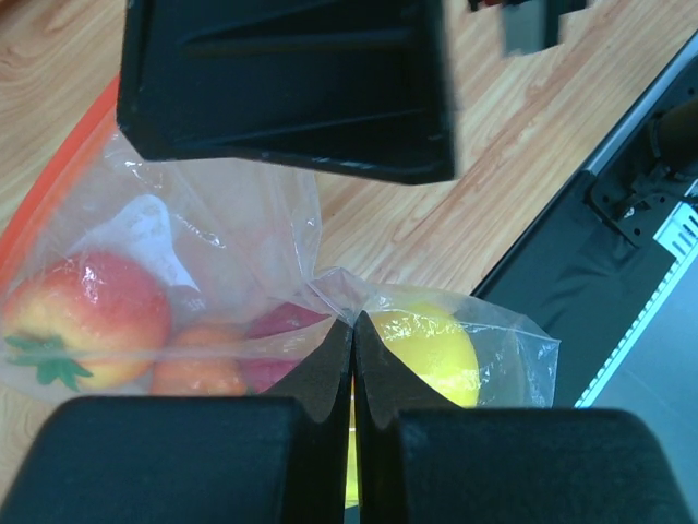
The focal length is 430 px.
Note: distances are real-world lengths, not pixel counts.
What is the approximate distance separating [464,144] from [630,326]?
0.690 ft

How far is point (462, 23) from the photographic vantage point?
0.35 meters

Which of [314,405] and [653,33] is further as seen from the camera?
[653,33]

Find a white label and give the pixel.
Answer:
(136, 235)

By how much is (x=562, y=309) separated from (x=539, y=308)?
0.068 ft

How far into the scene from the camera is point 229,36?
0.230 ft

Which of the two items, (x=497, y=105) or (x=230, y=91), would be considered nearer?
(x=230, y=91)

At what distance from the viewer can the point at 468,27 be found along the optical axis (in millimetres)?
355

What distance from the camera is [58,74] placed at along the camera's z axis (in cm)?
29.5

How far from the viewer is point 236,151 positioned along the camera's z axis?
86 millimetres

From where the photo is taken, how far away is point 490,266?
13.55 inches

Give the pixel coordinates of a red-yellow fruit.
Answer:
(87,311)

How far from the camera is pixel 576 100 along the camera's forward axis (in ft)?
1.21

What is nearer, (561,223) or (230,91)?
(230,91)

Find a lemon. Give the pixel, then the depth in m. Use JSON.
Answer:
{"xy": [431, 349], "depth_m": 0.215}

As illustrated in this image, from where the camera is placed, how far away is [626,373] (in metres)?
0.35

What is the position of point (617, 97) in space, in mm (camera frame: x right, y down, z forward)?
(235, -150, 378)

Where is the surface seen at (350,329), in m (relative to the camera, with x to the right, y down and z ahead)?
(-0.002, 0.019, 0.125)

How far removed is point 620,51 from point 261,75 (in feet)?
1.42
